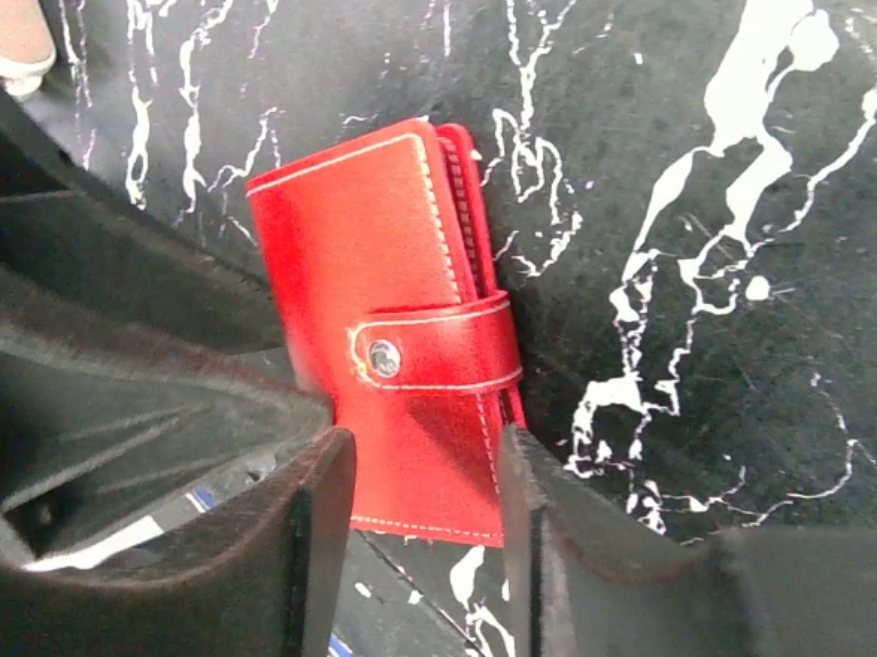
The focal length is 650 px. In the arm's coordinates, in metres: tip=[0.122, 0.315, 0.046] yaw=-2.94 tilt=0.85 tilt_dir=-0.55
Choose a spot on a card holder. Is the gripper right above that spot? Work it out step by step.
Card holder: pixel (400, 313)
Going straight down, the gripper lands at: (459, 422)
Gap right in the image ≈ -0.016 m
Gap up in the image ≈ 0.025 m
Image right, in the arm's axes = (cos(yaw), sin(yaw)) = (cos(-2.94), sin(-2.94)) = (-0.980, -0.200)
Image up, in the arm's axes = (-sin(yaw), cos(yaw)) = (0.200, -0.980)
Move = gap right * image right + gap up * image up = -0.016 * (-0.980, -0.200) + 0.025 * (0.200, -0.980) = (0.021, -0.021) m
Target = tip + move = (0.122, 0.315) + (0.021, -0.021) = (0.143, 0.294) m
Length of the move = sqrt(0.021^2 + (-0.021)^2) = 0.030 m
Lined up (within 0.02 m)? 0.030 >= 0.02, so no
